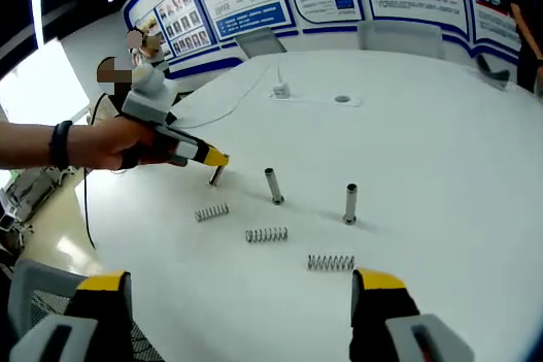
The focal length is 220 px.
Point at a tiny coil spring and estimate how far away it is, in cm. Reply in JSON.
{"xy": [269, 233], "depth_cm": 26.1}
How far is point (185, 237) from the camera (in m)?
0.301
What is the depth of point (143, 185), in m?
0.456
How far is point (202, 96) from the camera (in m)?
0.825
